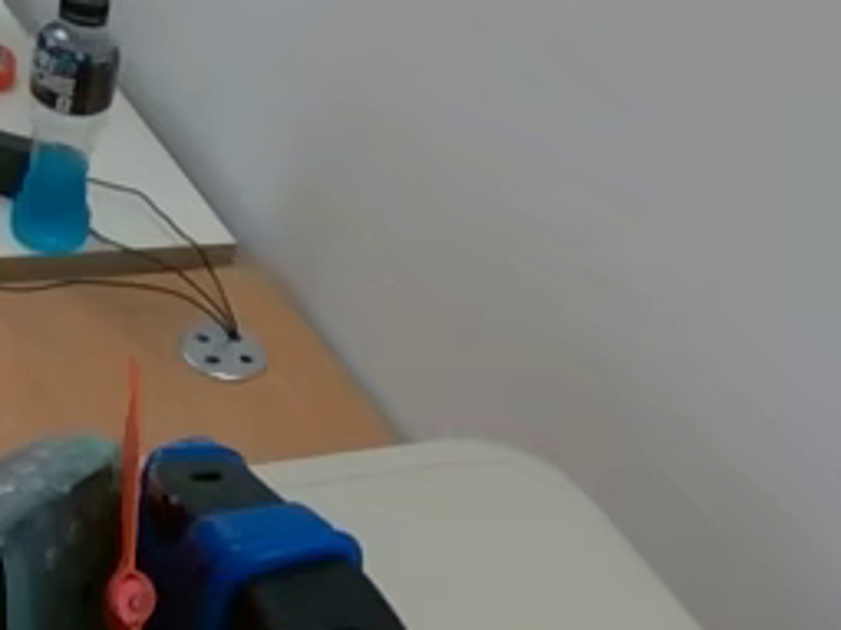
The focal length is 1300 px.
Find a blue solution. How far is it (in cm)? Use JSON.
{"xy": [54, 219], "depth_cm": 112.8}
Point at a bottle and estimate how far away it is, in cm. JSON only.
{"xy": [77, 64], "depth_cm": 102.0}
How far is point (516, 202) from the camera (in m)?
0.904
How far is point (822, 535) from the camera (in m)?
0.724
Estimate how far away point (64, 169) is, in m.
1.107
